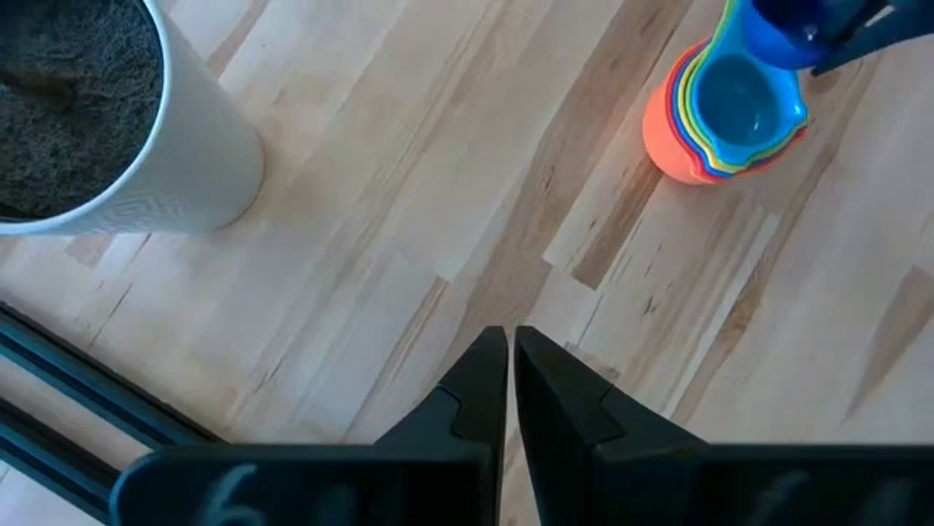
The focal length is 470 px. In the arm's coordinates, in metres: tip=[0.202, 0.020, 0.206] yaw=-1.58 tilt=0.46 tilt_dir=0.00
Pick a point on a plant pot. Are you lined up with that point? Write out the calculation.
Plant pot: at (111, 126)
Going straight down, the gripper lands at: (487, 330)
Gap right in the picture: about -0.179 m
Gap up in the picture: about 0.097 m
Picture right, in the arm's axes = (cos(yaw), sin(yaw)) = (cos(-1.58), sin(-1.58)) = (-0.009, -1.000)
Picture up, in the arm's axes = (-sin(yaw), cos(yaw)) = (1.000, -0.009)
Move = gap right * picture right + gap up * picture up = -0.179 * (-0.009, -1.000) + 0.097 * (1.000, -0.009) = (0.099, 0.178) m
Goal = tip + move = (0.202, 0.020) + (0.099, 0.178) = (0.301, 0.198) m
Length of the move = sqrt(0.099^2 + 0.178^2) = 0.204 m
Lined up (within 0.02 m)? 0.204 >= 0.02, so no
